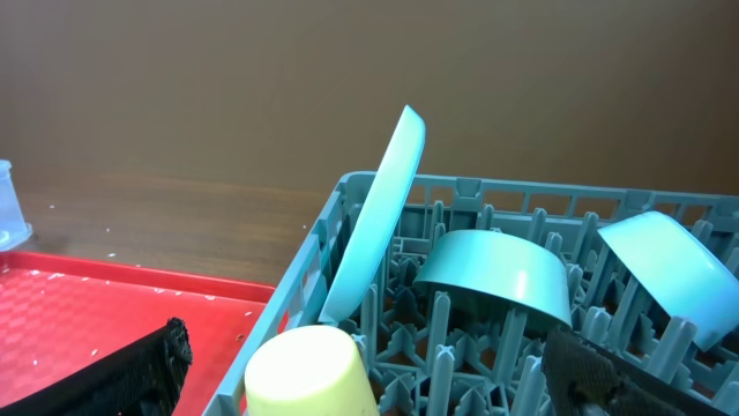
estimated depth of the point at (704, 327) (cm): 24.9
the point at (49, 217) z-depth (cm): 55.8
the point at (443, 237) depth estimate (cm): 29.7
camera depth of the point at (161, 20) (cm): 59.0
which nearer the point at (579, 134) vs the point at (450, 356): point at (450, 356)
the point at (640, 73) z distance from camera (cm): 50.8
estimated 3D distance, the point at (640, 73) to the point at (161, 20) (cm): 71.5
